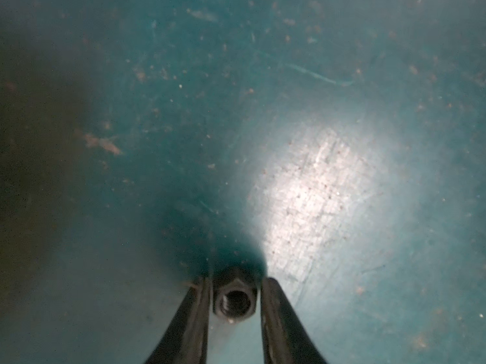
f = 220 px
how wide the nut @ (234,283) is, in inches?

0.7

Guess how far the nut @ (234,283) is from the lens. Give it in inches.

3.4

